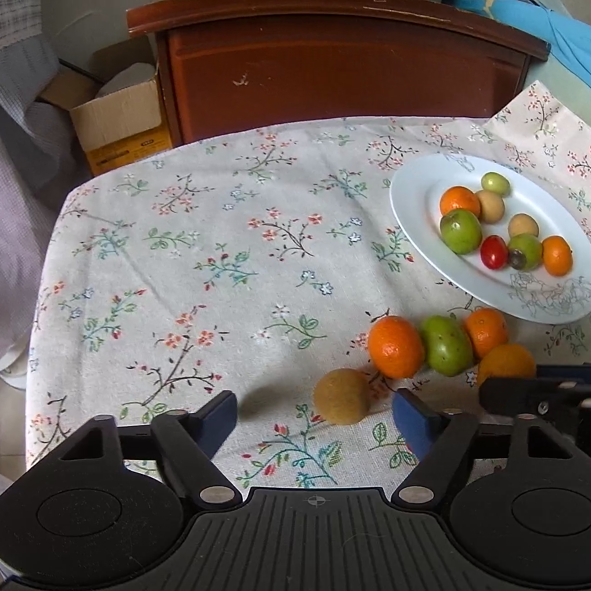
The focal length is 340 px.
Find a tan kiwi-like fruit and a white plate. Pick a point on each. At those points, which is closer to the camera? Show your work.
Tan kiwi-like fruit: pixel (340, 397), depth ≈ 15.0 cm
White plate: pixel (535, 296), depth ≈ 20.5 cm
Depths: 15.0 < 20.5
Closer to the camera: tan kiwi-like fruit
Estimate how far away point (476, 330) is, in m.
0.175
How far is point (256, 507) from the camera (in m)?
0.056
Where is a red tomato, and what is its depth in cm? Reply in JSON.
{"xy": [494, 253], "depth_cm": 21.1}
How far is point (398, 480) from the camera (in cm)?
14.6
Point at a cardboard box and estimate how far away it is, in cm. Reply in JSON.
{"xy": [121, 128], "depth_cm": 33.8}
